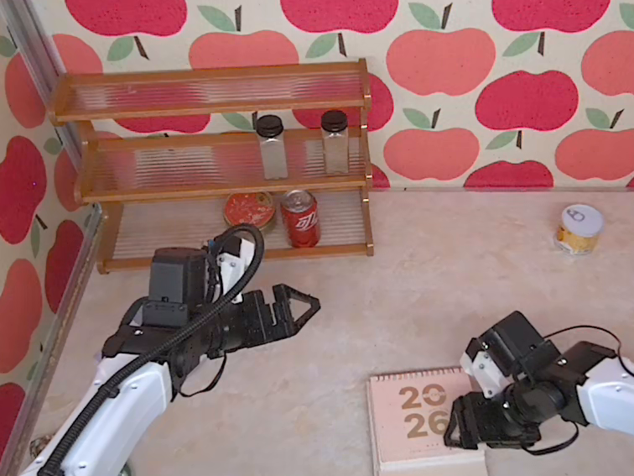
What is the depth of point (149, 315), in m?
0.66
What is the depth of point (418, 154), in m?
1.20
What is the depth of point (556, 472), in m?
0.88
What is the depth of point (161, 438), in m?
0.90
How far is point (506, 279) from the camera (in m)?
1.10
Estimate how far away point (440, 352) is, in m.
1.00
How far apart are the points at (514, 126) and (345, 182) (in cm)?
36.9
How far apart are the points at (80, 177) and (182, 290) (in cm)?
48.7
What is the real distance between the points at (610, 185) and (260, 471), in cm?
88.8
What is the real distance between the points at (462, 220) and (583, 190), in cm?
27.2
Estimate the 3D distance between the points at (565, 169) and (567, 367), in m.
0.68
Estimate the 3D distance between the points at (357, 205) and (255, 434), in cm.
47.3
